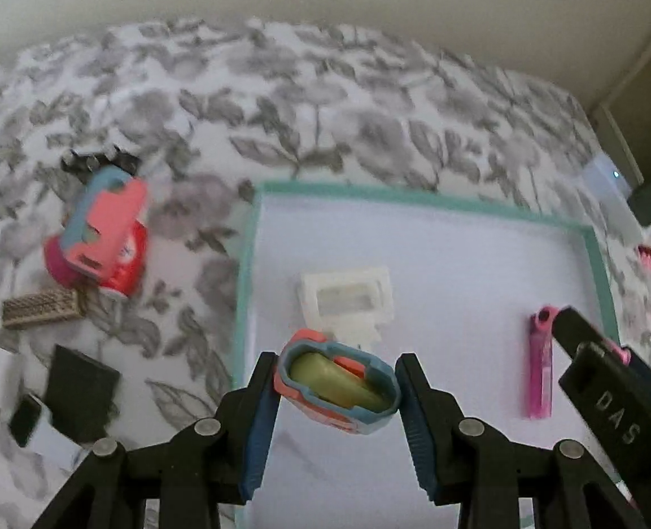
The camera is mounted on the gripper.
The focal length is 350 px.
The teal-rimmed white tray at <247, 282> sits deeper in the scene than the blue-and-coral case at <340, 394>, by 4 inches.
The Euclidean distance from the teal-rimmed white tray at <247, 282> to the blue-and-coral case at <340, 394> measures 4 inches.
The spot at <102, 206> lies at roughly 7 inches from the camera.
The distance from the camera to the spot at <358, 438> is 7 inches.
